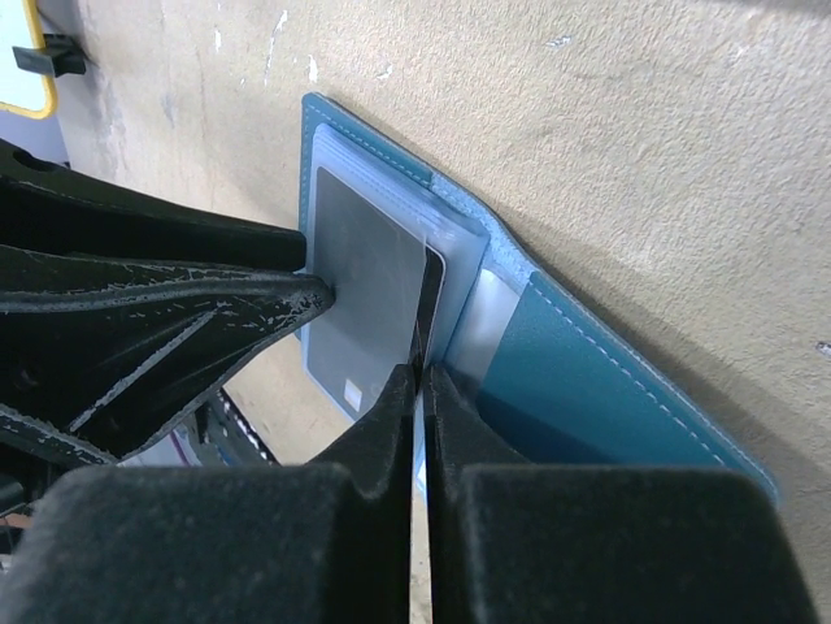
Is the gap between the fingertips and the whiteboard at (27, 94) smaller than 590 mm? Write 1 for yes and 0 for no.
1

